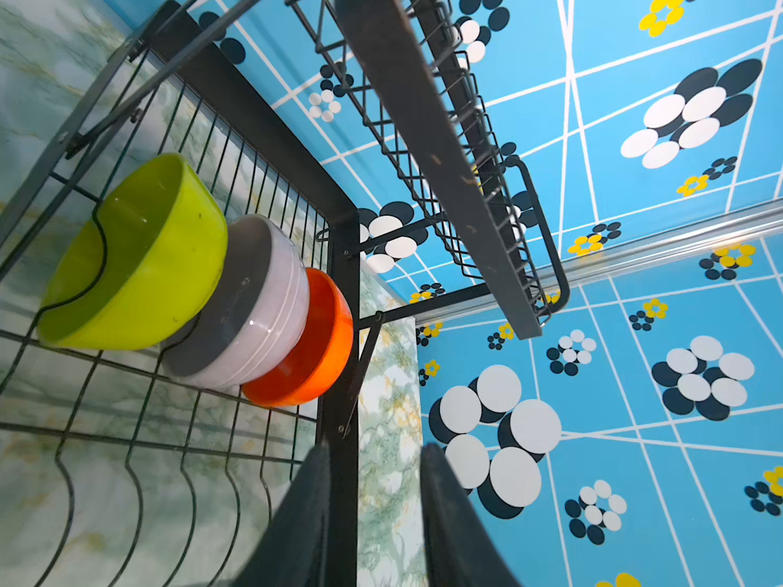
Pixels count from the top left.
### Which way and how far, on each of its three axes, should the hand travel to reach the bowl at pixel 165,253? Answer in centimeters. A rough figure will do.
10 cm to the left / 1 cm up / 9 cm forward

